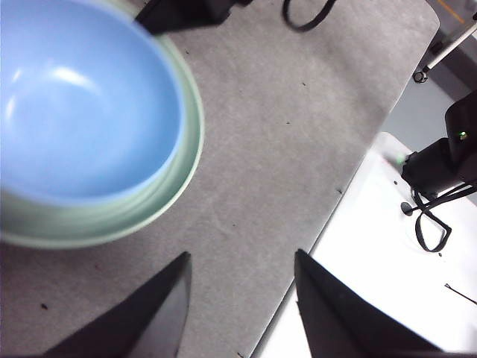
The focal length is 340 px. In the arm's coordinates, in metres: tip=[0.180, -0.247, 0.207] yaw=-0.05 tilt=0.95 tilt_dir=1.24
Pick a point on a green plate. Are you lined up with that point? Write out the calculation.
Green plate: at (33, 225)
Spot straight below the gripper: (163, 329)
Offset right in the image ≈ -0.101 m
Offset up in the image ≈ 0.055 m
Image right, in the arm's axes = (cos(yaw), sin(yaw)) = (cos(-0.05), sin(-0.05)) = (0.999, -0.050)
Image up, in the arm's axes = (-sin(yaw), cos(yaw)) = (0.050, 0.999)
Move = offset right × image right + offset up × image up = -0.101 × (0.999, -0.050) + 0.055 × (0.050, 0.999) = (-0.098, 0.060) m
Target = tip + move = (0.180, -0.247) + (-0.098, 0.060) = (0.082, -0.187) m
Length of the move = √((-0.098)² + 0.060²) = 0.115 m
Lined up (within 0.02 m)? 0.115 ≥ 0.02, so no
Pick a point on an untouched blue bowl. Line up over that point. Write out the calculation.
Untouched blue bowl: at (93, 102)
Spot straight below the gripper: (163, 329)
Offset right in the image ≈ -0.083 m
Offset up in the image ≈ 0.153 m
Image right, in the arm's axes = (cos(yaw), sin(yaw)) = (cos(-0.05), sin(-0.05)) = (0.999, -0.050)
Image up, in the arm's axes = (-sin(yaw), cos(yaw)) = (0.050, 0.999)
Move = offset right × image right + offset up × image up = -0.083 × (0.999, -0.050) + 0.153 × (0.050, 0.999) = (-0.075, 0.157) m
Target = tip + move = (0.180, -0.247) + (-0.075, 0.157) = (0.105, -0.090) m
Length of the move = √((-0.075)² + 0.157²) = 0.174 m
Lined up before moving (within 0.02 m)? 0.174 ≥ 0.02, so no
